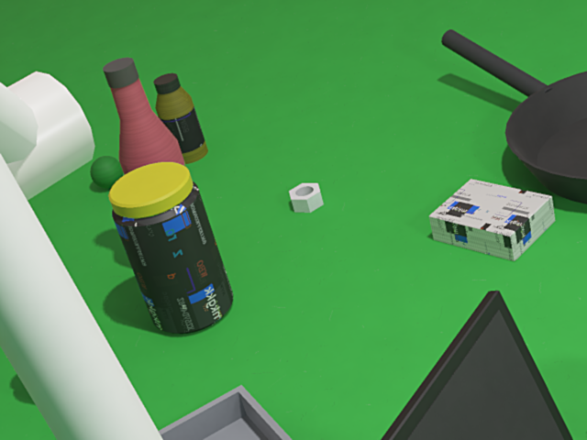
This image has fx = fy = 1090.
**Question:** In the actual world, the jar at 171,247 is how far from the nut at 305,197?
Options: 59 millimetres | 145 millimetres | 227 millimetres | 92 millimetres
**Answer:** 227 millimetres

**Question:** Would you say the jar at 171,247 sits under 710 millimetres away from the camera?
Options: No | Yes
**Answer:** No

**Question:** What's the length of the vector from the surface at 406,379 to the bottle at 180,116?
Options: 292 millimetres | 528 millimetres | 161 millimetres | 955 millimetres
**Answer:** 528 millimetres

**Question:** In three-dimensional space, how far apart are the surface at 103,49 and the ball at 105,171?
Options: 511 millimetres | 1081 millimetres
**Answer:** 511 millimetres

